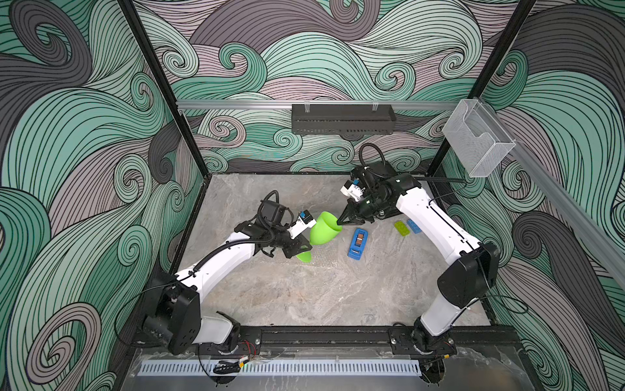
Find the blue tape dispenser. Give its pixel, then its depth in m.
(358, 242), 0.939 m
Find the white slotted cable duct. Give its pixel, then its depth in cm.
(377, 367), 71.0 cm
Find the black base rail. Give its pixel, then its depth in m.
(241, 337), 0.751 m
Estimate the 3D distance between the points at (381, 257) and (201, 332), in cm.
67.7
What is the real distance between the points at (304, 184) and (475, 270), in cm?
85.3
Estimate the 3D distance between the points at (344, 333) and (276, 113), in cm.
88.0
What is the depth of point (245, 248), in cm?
55.0
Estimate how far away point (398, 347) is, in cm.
73.7
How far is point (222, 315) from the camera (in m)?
0.663
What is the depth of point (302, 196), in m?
1.146
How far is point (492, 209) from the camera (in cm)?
87.5
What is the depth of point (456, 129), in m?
0.999
